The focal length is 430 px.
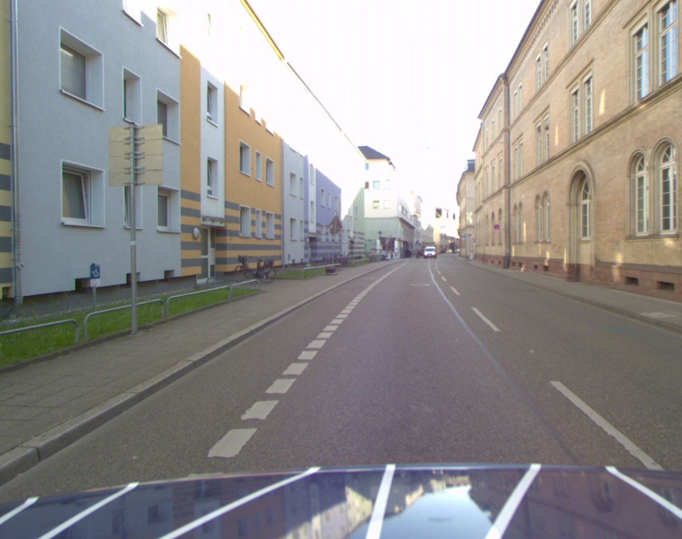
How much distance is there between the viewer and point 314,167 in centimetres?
3099

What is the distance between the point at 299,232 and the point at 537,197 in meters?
14.5

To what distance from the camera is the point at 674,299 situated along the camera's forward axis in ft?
34.0

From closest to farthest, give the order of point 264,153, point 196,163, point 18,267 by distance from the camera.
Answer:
1. point 18,267
2. point 196,163
3. point 264,153

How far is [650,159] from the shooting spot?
11.5m

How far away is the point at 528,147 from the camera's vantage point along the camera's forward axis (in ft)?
80.6

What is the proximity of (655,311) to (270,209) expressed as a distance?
17.5 m

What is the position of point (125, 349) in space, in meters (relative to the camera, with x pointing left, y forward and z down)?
(3.31, 7.27, 1.23)

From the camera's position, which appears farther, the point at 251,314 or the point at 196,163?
the point at 196,163

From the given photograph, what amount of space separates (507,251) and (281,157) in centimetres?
1696

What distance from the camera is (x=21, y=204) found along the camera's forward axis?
8838mm

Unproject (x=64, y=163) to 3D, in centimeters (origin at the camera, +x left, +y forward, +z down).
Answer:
(573, 975, -227)

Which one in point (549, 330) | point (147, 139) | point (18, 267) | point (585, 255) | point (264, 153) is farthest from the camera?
point (264, 153)

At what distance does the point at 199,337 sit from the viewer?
8.16 meters

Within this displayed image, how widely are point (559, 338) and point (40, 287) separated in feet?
33.1

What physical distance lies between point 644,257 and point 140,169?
43.8 feet

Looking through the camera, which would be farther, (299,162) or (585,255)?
(299,162)

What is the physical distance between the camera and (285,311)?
11336mm

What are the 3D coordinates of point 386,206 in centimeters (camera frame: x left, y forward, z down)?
(-754, 6570, -985)

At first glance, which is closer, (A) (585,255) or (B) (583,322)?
(B) (583,322)

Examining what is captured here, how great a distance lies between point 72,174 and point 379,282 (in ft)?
40.7

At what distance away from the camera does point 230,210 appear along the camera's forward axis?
17.8 metres

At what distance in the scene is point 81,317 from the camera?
9.79 metres
